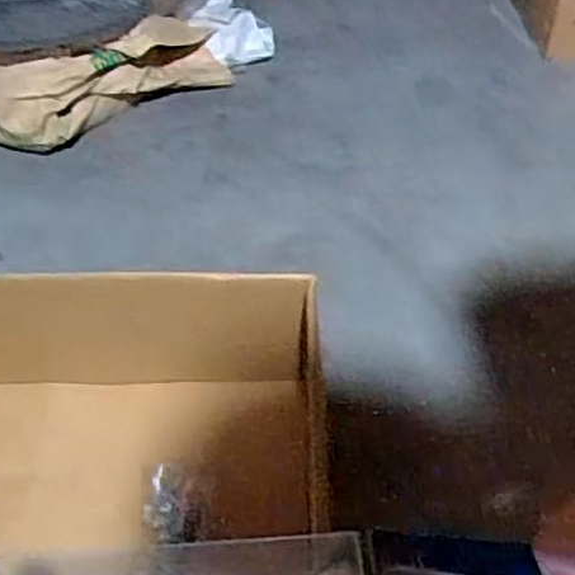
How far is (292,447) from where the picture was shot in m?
0.98

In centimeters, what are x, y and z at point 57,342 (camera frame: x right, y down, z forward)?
(-28.5, 6.7, 97.2)

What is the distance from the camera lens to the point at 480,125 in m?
1.41

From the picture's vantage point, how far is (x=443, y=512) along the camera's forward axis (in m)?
1.00

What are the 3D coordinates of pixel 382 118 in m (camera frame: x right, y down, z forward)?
(0.176, -0.312, 1.426)

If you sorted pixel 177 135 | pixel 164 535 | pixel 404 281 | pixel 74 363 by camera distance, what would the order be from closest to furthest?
pixel 164 535 < pixel 74 363 < pixel 404 281 < pixel 177 135

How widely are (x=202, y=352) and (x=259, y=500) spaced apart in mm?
194

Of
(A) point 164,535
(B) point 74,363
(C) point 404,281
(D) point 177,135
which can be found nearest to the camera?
(A) point 164,535

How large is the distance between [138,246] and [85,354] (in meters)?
0.30

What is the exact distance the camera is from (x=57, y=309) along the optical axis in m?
0.92

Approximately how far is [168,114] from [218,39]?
210mm

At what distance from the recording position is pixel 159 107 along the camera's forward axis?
145.4 cm

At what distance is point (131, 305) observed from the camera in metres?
0.92

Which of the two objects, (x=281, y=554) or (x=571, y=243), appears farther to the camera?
(x=571, y=243)

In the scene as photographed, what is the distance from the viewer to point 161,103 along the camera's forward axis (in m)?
1.46

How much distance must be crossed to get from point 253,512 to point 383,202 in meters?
0.60

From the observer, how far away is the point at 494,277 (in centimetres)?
124.3

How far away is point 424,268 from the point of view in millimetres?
1267

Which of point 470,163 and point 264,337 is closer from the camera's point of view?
point 264,337

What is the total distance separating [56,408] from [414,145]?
764 millimetres

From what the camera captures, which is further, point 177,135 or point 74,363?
point 177,135

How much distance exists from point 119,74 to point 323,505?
837 mm

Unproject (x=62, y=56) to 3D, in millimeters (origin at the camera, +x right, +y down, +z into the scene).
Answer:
(-377, -387, 1288)
